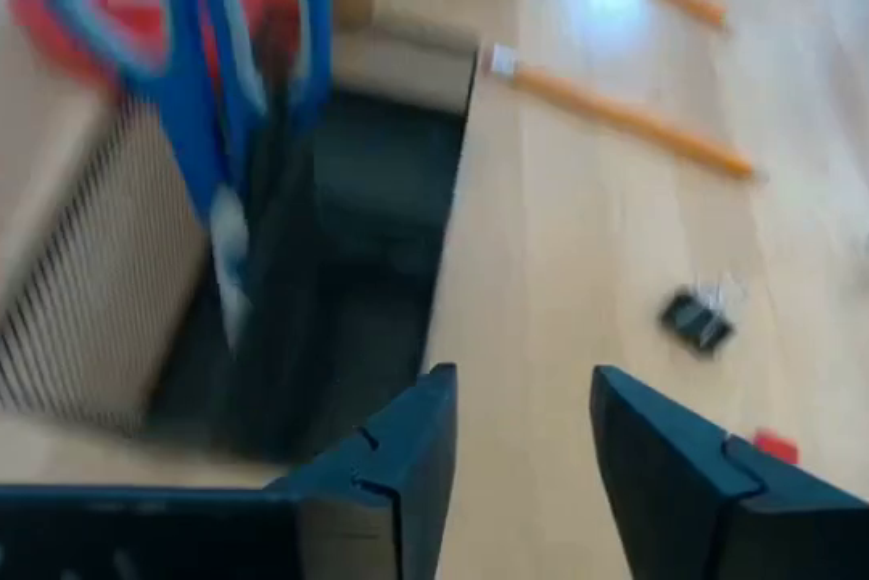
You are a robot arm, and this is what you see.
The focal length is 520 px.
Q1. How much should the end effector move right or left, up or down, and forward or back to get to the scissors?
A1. 93mm to the left, 63mm up, 53mm forward

